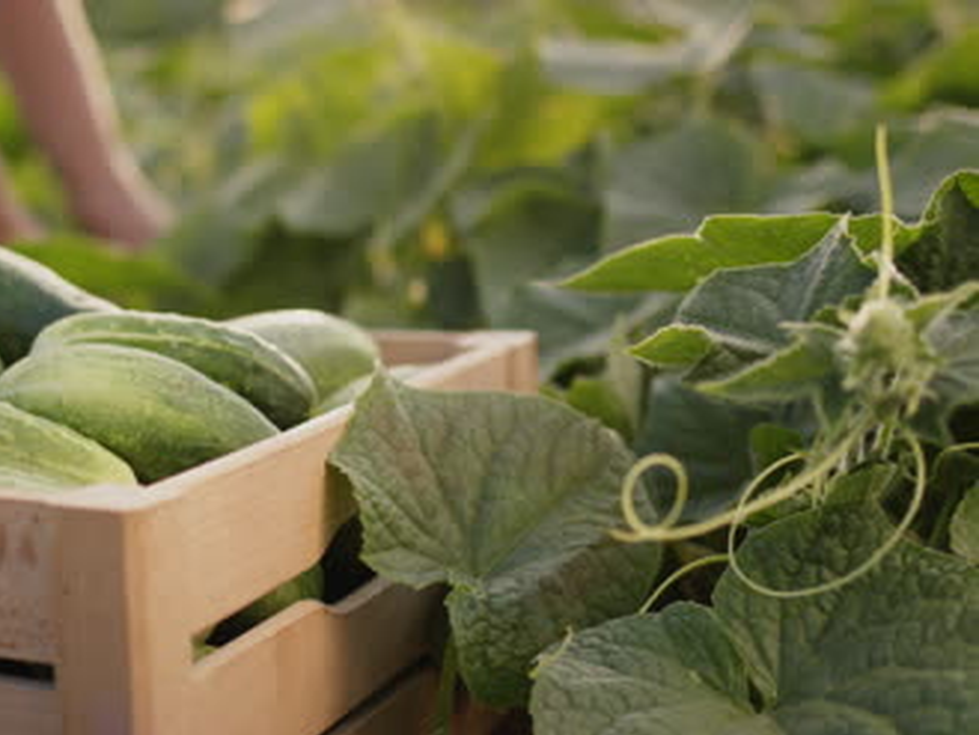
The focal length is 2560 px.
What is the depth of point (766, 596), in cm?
88.0
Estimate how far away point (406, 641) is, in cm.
99.7
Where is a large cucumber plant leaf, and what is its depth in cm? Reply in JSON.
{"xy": [495, 519], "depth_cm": 96.3}
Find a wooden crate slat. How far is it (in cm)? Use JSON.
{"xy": [278, 501], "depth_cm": 90.7}
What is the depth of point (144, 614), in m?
0.835
